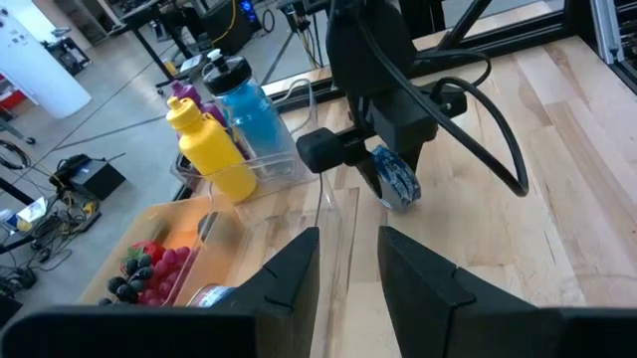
(1) How should I move, left or right, to get my gripper in line with the can at [213, 291]?
Solution: left
(2) Along the approach vector, what's the offset from the TCP to the can at [213, 291]? (Unit: mm)
Solution: about 180 mm
(3) gripper cam: up or down to line up with the can at [213, 291]?
Solution: down
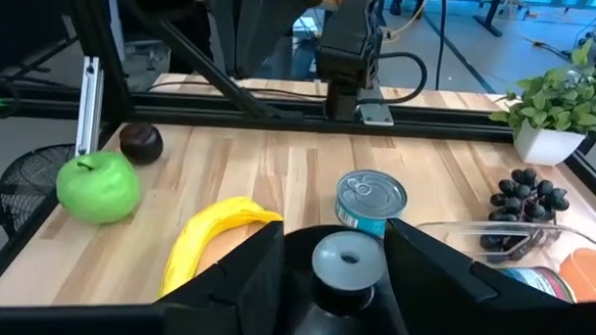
(4) How should I move, left or right, to get my gripper in line with the banana?
Solution: left
(5) Along the approach vector, what's the offset from the TCP to the banana? (Unit: mm)
Solution: about 237 mm
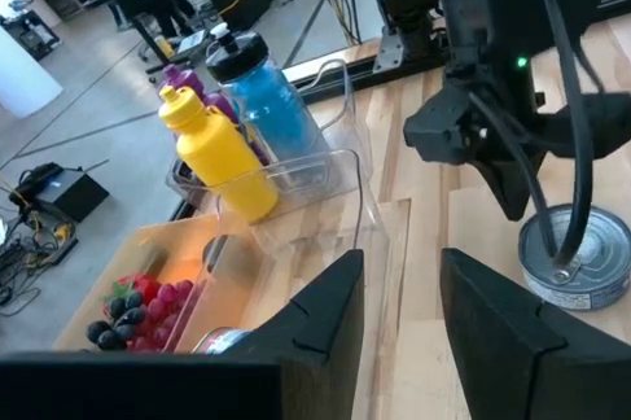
(6) How should I move, left or right, to get my gripper in line with the can at [583, 285]?
Solution: right
(7) Along the approach vector, what's the offset from the TCP to the can at [583, 285]? (Unit: mm)
Solution: about 168 mm
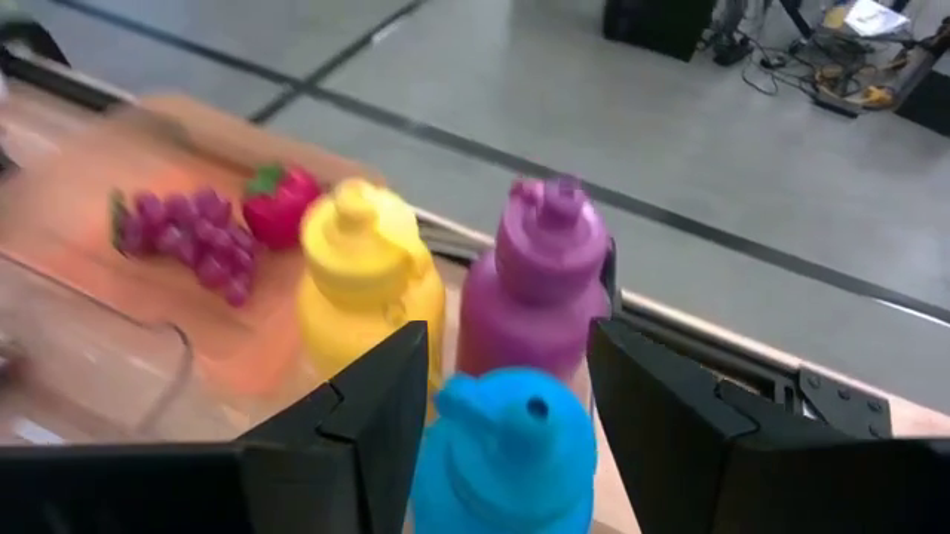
(8) How should I move, left or right, to get my gripper in line with the bottle at [371, 284]?
Solution: left
(9) Along the approach vector, what's the offset from the TCP to the bottle at [371, 284]? (Unit: mm)
Solution: about 77 mm
